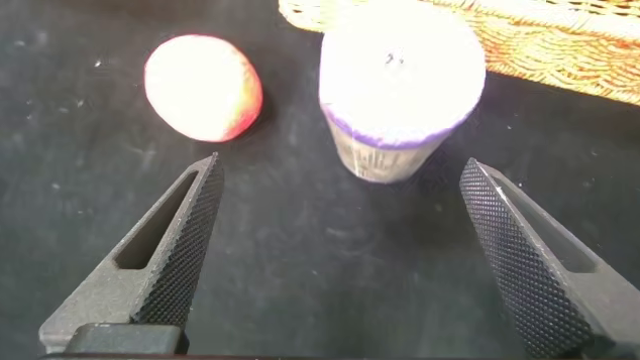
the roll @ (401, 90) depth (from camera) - 0.124 metres.
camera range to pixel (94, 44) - 0.283 metres.
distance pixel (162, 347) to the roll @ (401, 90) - 0.109 metres.
